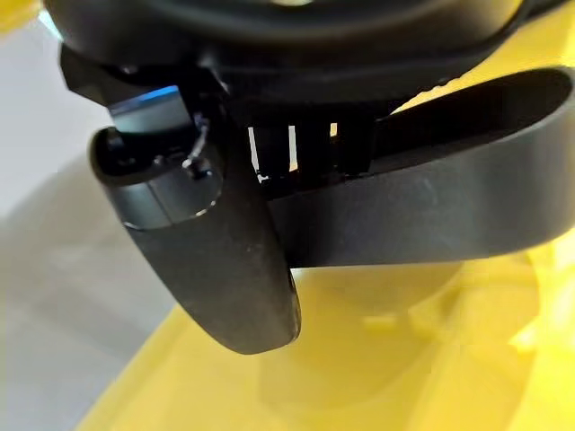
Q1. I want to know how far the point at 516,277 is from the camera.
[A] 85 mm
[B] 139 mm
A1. [B]

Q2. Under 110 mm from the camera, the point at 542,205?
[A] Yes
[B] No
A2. [A]

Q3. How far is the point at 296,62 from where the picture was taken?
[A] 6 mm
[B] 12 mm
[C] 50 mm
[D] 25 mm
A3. [C]

